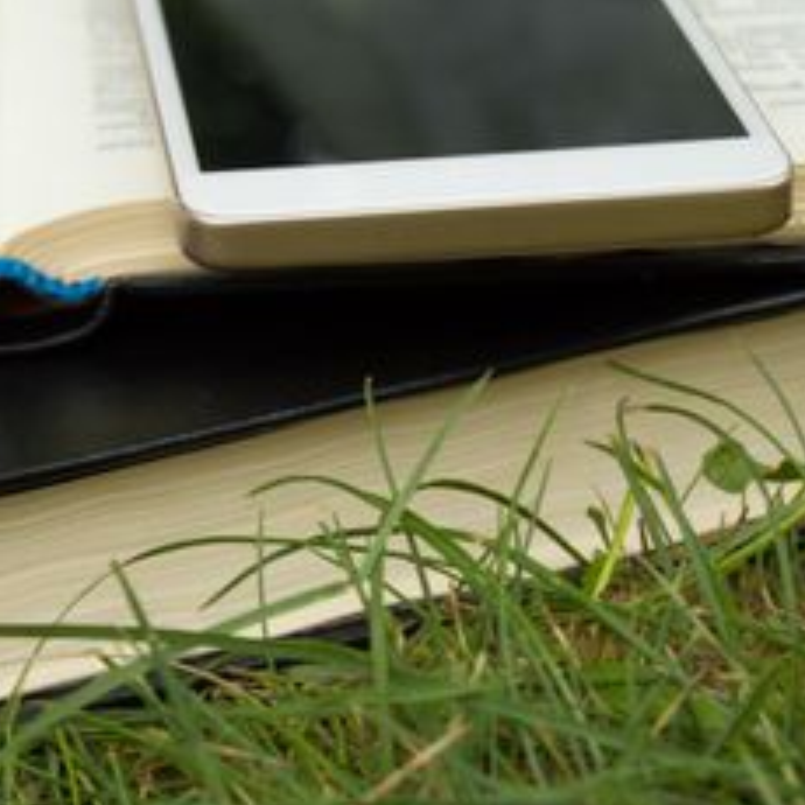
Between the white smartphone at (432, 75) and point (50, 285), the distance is 5.6 cm.
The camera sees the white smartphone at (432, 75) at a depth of 36.5 cm.
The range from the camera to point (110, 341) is 35.8 cm.
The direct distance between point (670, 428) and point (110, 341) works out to 7.1 cm.
